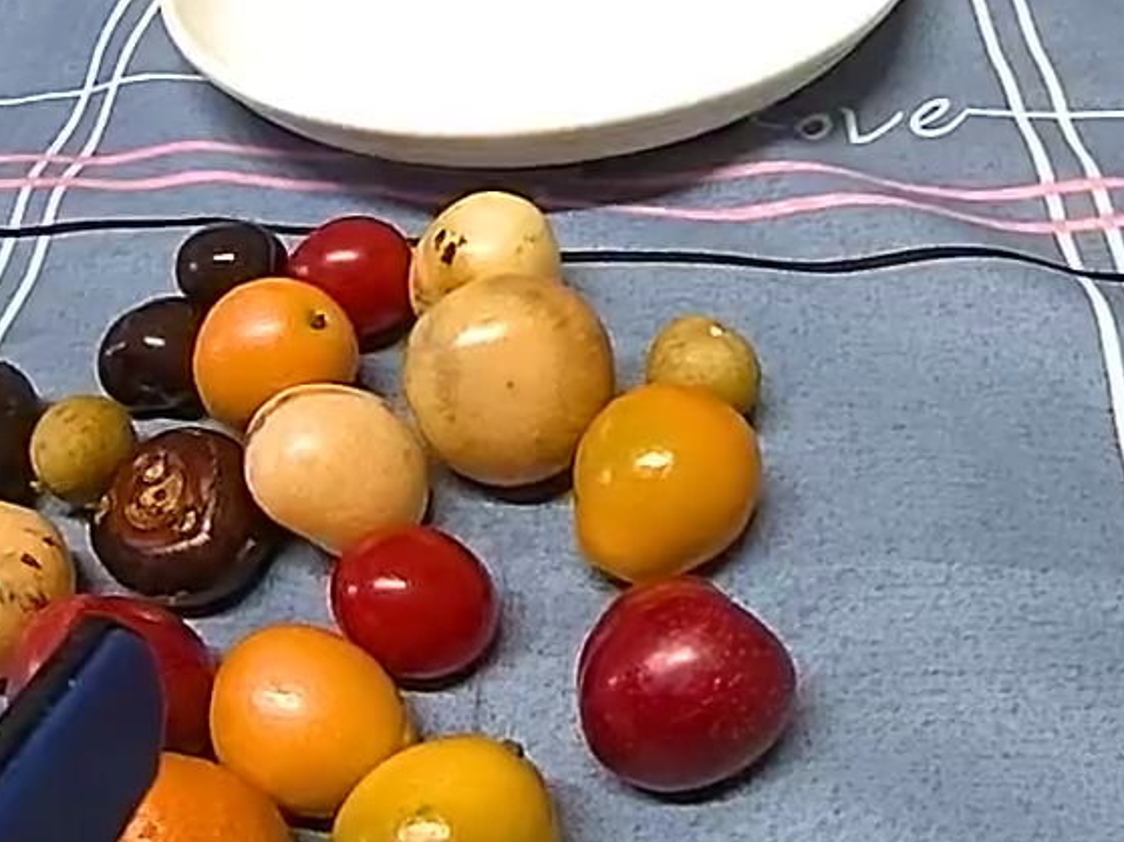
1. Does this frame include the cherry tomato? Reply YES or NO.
YES
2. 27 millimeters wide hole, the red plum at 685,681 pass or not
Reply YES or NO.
NO
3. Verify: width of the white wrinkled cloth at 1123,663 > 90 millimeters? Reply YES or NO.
Not visible
